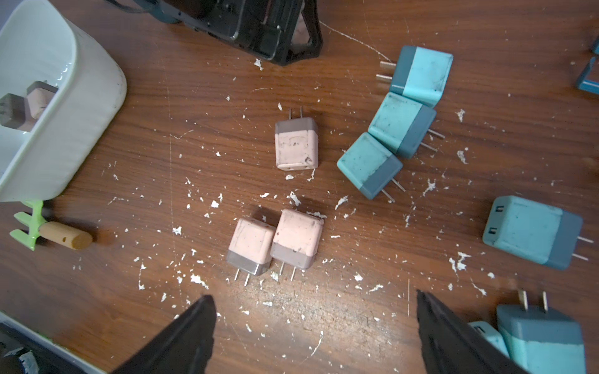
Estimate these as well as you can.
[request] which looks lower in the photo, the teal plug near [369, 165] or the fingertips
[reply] the fingertips
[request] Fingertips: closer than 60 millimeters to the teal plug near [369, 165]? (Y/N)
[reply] N
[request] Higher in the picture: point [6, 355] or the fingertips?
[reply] the fingertips
